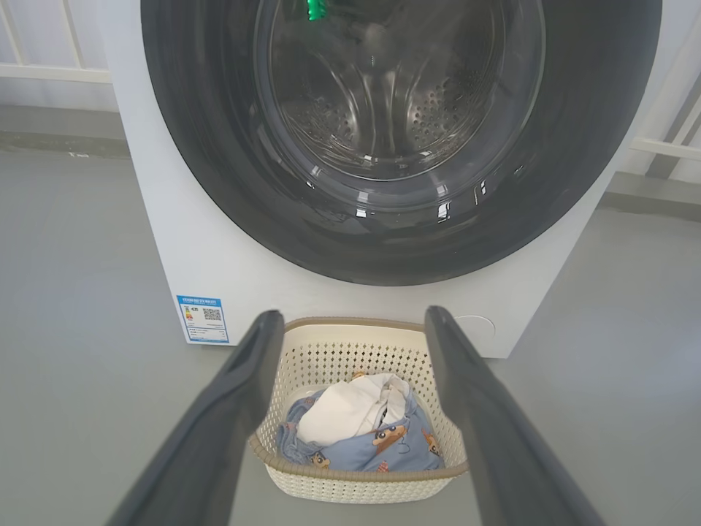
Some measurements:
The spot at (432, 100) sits 426 millimetres from the camera.
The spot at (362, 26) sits 378 millimetres from the camera.
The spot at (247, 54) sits 357 millimetres from the camera.
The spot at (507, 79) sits 382 millimetres from the camera.
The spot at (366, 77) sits 414 millimetres from the camera.
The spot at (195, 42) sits 332 millimetres from the camera.
